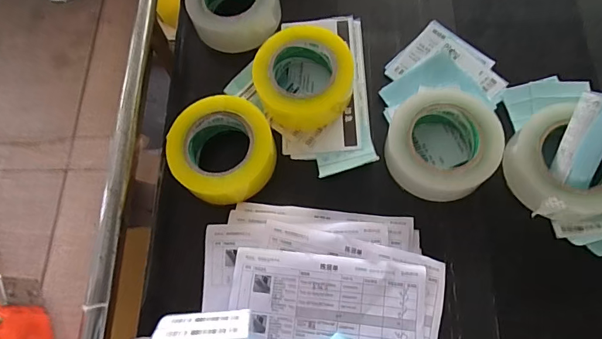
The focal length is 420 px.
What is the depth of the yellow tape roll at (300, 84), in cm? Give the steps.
Edges: (306, 24), (306, 133)
True span ≈ 13.6 cm
Span in pixels = 133 − 24 = 109 px
Depth = focal length × true span ÷ span in pixels = 420 × 13.6 ÷ 109 = 52.4 cm
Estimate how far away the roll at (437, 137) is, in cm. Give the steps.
Edges: (384, 145), (505, 144)
True span ≈ 13.8 cm
Span in pixels = √((505 − 384)² + (145 − 144)²) = 121 px
Depth = focal length × true span ÷ span in pixels = 420 × 13.8 ÷ 121 = 47.9 cm
